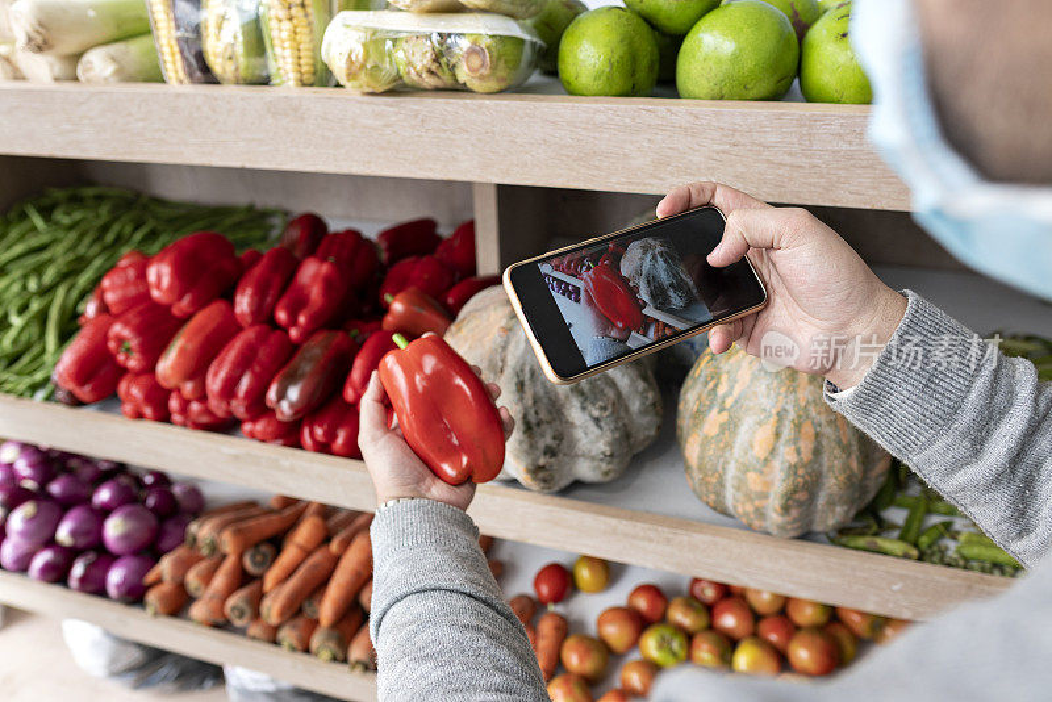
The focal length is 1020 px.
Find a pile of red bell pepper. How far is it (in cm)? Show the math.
Position in the image: (268, 329)
Edge pixels: (55, 372), (497, 281)
Size in pixels = √((497 - 55)² + (372 - 281)²) = 451 px
Actual size ≈ 46.8 cm
Distance = focal length · actual size / size in pixels = 1020 · 46.8 / 451 = 105.8 cm
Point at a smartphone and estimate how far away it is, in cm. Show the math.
Position in the image: (627, 293)
Edge pixels: (522, 322), (748, 262)
Size in pixels = √((748 - 522)² + (322 - 262)²) = 234 px
Actual size ≈ 16.4 cm
Distance = focal length · actual size / size in pixels = 1020 · 16.4 / 234 = 71.5 cm
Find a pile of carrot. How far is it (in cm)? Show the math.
Position in the image: (278, 577)
Edge pixels: (157, 564), (496, 572)
Size in pixels = √((496 - 157)² + (572 - 564)²) = 339 px
Actual size ≈ 38.4 cm
Distance = focal length · actual size / size in pixels = 1020 · 38.4 / 339 = 115.5 cm
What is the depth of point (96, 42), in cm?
90.4
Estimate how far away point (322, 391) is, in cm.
99.5
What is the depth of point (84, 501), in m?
1.27
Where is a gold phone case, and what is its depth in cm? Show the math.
Position in the image: (635, 352)
Edge pixels: (520, 321), (762, 279)
Size in pixels = √((762 - 520)² + (321 - 279)²) = 246 px
Actual size ≈ 16.7 cm
Distance = focal length · actual size / size in pixels = 1020 · 16.7 / 246 = 69.2 cm
